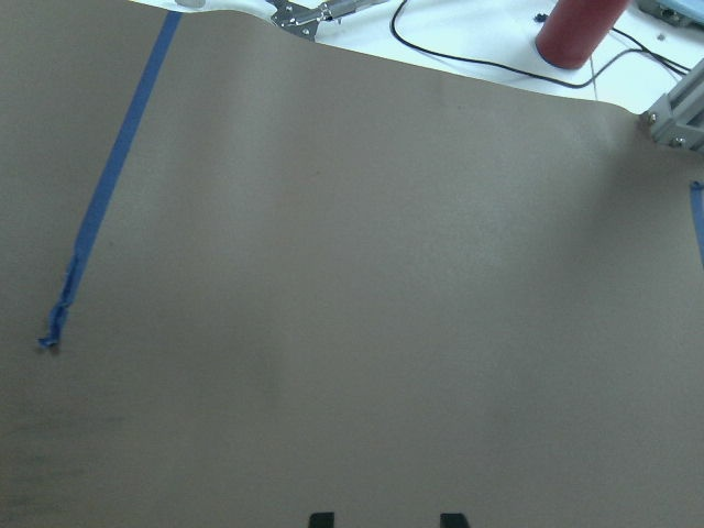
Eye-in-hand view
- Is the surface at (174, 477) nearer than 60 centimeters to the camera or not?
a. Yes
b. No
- a.
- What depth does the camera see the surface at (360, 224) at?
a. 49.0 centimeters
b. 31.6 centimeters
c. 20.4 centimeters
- b.
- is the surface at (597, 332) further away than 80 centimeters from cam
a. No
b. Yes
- a.
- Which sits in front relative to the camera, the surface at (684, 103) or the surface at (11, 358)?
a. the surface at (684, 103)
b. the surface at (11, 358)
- b.
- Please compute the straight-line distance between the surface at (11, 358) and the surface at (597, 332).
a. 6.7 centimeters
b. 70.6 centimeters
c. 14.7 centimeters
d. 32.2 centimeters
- d.
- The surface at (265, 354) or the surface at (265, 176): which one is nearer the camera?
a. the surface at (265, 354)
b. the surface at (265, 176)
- a.
